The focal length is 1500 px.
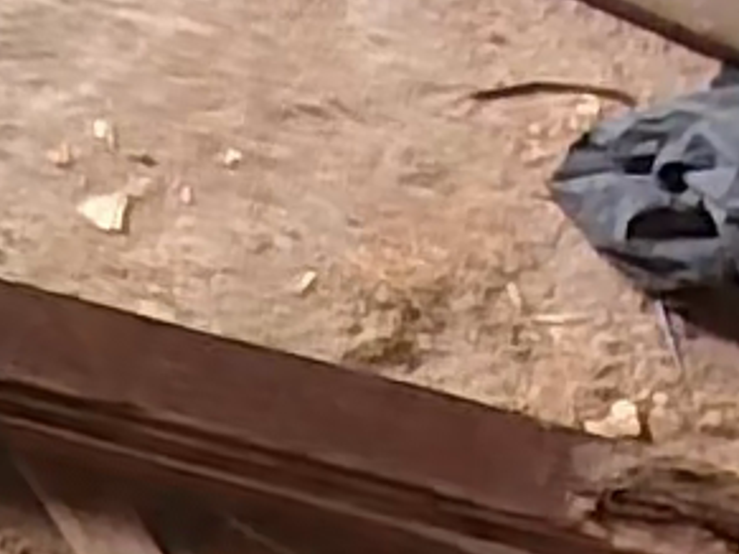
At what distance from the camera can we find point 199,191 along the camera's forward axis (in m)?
0.70

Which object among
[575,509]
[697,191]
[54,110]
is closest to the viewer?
[575,509]

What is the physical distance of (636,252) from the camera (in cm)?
66.0

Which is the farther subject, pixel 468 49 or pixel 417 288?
pixel 468 49

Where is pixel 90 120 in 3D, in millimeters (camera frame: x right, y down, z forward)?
(-134, -75, 718)

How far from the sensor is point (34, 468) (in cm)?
59.5

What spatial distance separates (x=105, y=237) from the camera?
0.68 meters

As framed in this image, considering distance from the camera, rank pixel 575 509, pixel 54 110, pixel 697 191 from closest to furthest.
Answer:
pixel 575 509
pixel 697 191
pixel 54 110

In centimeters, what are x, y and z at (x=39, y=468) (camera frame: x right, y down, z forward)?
(-13.2, 7.7, 59.5)

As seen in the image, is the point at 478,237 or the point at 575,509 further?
the point at 478,237

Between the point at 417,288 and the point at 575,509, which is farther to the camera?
the point at 417,288

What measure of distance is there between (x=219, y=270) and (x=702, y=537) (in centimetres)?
24.6

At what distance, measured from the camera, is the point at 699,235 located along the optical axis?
2.125 ft

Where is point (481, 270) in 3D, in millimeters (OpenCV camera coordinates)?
(51, -3, 684)

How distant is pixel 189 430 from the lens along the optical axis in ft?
1.80

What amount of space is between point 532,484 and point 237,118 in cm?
26.5

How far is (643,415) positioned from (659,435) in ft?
0.04

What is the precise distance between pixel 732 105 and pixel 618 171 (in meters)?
0.06

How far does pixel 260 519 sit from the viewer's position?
23.67 inches

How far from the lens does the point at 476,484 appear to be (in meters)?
0.54

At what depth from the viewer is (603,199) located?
0.67 metres

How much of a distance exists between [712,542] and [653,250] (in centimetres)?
15.1

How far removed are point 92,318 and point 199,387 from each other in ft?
0.17
